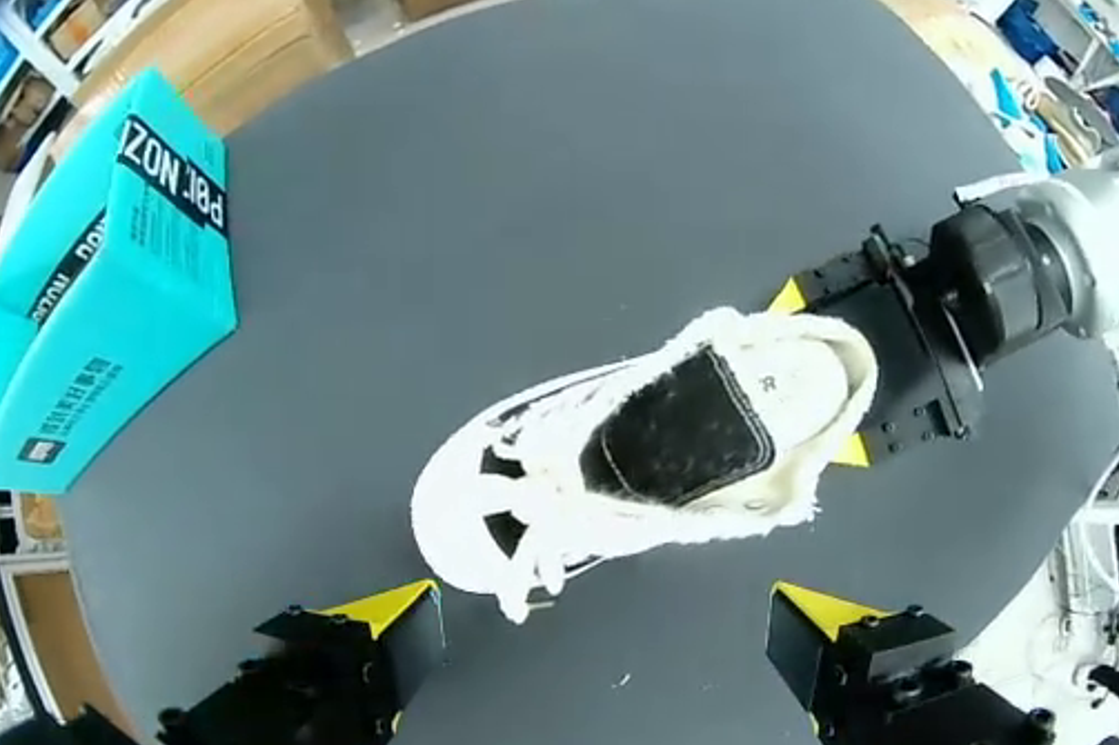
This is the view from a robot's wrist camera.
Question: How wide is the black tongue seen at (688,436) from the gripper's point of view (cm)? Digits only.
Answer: 4.8

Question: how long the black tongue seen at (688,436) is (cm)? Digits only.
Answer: 6.7

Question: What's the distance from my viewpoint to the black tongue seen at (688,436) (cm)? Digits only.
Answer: 17.6

